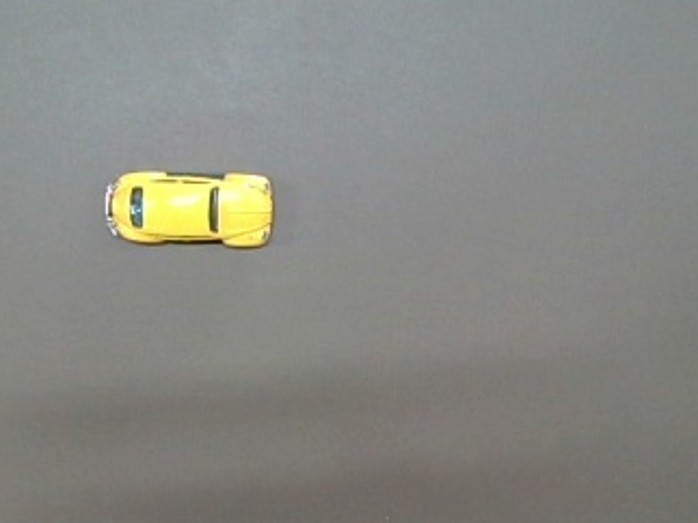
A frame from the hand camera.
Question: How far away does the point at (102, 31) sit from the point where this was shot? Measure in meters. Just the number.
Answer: 0.550

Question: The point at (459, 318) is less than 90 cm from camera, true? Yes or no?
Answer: Yes

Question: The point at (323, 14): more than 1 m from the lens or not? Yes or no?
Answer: No

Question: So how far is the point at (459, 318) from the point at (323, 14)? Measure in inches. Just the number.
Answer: 8.8

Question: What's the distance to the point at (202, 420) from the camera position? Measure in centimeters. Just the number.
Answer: 58.0

